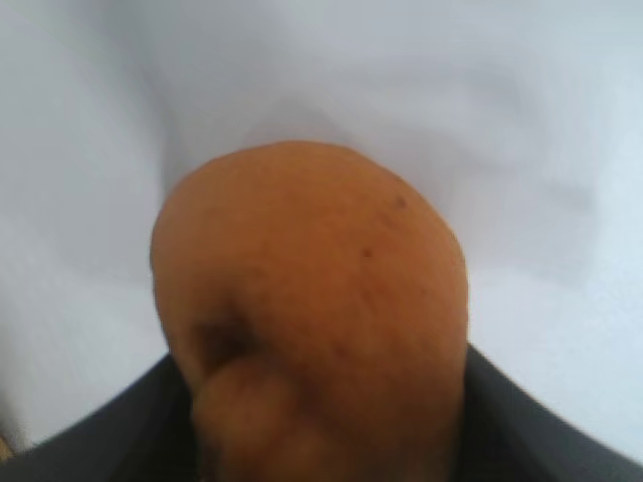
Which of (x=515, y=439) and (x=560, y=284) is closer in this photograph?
(x=515, y=439)

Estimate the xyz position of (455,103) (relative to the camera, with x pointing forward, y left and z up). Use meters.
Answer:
(0.125, -0.030, 0.033)

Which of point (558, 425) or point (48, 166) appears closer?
point (558, 425)

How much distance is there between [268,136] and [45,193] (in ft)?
0.23

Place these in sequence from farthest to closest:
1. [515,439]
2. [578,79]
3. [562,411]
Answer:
1. [562,411]
2. [578,79]
3. [515,439]

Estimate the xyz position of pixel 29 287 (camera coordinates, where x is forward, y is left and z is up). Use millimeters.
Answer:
(167, 98, -15)

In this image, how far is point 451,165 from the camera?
0.13 m

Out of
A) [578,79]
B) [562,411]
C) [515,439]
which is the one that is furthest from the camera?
[562,411]

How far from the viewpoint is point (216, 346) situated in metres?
0.09

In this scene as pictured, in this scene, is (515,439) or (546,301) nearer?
(515,439)

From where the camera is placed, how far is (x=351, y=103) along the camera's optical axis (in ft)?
0.42

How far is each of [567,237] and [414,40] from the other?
64mm

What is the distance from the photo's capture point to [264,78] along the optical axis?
0.424 ft

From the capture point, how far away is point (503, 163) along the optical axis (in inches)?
5.09

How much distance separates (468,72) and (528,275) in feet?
0.19

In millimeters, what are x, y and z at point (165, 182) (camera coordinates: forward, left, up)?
(144, 47, 16)

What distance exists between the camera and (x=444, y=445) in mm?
92

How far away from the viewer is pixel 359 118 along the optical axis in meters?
0.13

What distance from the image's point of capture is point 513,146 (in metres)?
0.13

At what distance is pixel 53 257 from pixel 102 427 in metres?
0.10

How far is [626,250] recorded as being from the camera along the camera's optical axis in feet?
0.44

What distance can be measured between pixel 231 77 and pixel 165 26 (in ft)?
0.07

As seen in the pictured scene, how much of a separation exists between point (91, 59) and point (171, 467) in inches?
4.03
